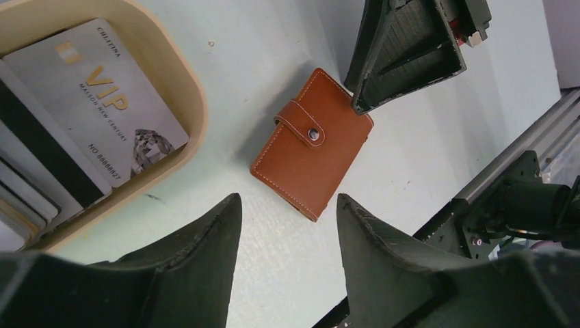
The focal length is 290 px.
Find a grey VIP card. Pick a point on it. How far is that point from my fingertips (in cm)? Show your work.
Where the fingertips would meet: pixel (288, 200), depth ~ 14.9 cm
Grey VIP card: pixel (79, 72), depth ~ 16.4 cm
Forward = object depth - fingertip depth = 16.4 - 14.9 = 1.5 cm
Right of the fingertips ~ -11.8 cm
Down from the fingertips ~ -7.0 cm
Distance = sqrt(forward**2 + right**2 + down**2) = sqrt(1.5**2 + (-11.8)**2 + (-7.0)**2) = 13.8 cm
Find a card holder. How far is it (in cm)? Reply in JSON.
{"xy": [301, 165], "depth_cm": 22.6}
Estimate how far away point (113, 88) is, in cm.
17.2
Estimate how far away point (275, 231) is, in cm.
24.1
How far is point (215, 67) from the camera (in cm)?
21.5
